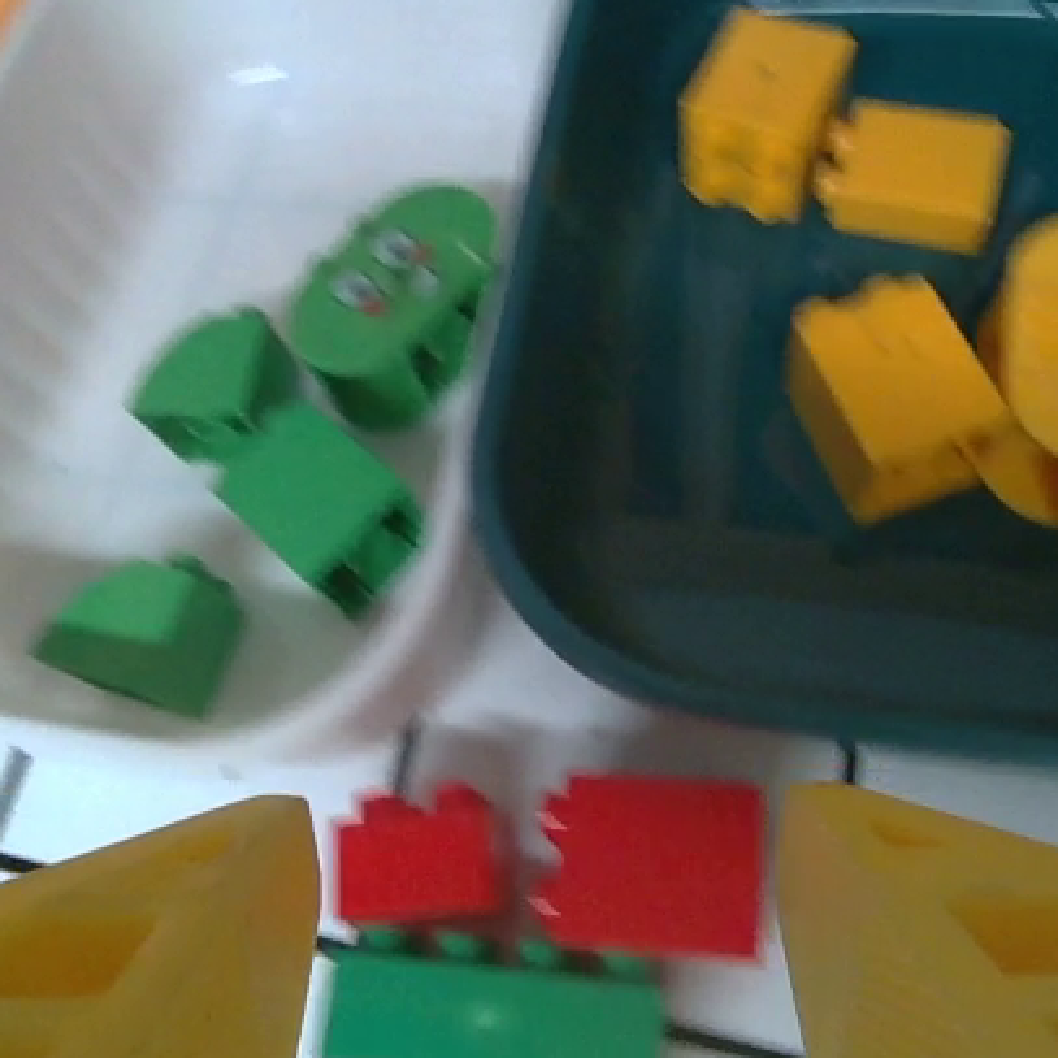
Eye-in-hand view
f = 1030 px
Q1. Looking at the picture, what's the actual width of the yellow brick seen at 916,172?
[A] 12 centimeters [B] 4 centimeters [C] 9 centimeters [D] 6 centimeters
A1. [B] 4 centimeters

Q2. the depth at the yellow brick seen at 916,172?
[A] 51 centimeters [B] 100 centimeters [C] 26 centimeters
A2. [C] 26 centimeters

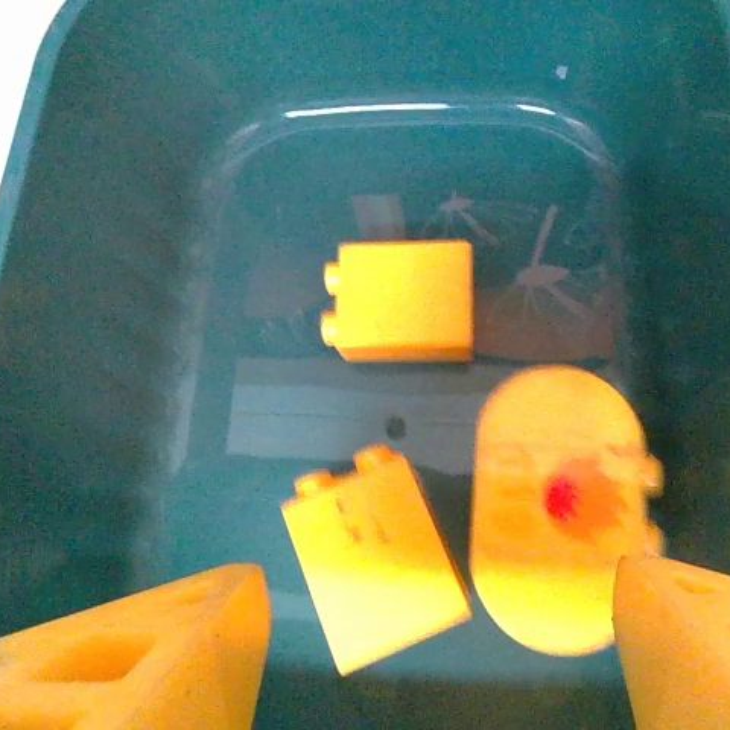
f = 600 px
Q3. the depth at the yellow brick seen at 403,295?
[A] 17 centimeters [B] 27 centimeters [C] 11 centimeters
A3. [A] 17 centimeters

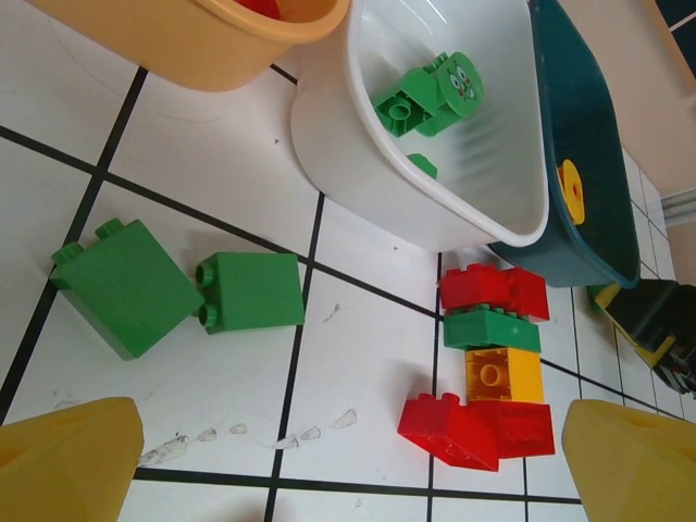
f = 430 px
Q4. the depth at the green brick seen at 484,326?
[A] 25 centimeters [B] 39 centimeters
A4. [A] 25 centimeters

